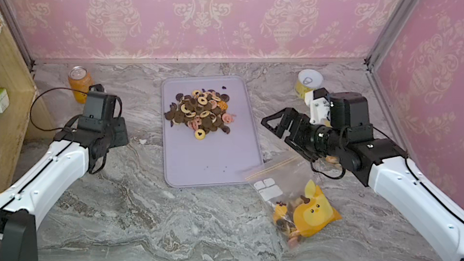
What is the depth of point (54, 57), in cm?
126.6
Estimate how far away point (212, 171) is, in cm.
96.8
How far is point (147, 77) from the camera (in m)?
1.189
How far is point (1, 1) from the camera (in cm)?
105.6
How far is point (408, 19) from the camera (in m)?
1.087
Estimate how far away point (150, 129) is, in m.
1.060
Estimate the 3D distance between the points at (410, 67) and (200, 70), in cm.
63.5
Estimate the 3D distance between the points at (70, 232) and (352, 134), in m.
0.674
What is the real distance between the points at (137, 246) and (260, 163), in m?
0.381
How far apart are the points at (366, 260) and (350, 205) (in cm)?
13.2
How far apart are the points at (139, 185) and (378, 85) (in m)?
0.873
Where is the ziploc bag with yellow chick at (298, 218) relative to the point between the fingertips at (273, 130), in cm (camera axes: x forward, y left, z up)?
-0.2, -5.9, -20.3
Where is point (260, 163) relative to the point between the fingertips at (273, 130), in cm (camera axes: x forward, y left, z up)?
13.1, 0.1, -10.0
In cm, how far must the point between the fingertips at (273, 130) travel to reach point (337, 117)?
19.4
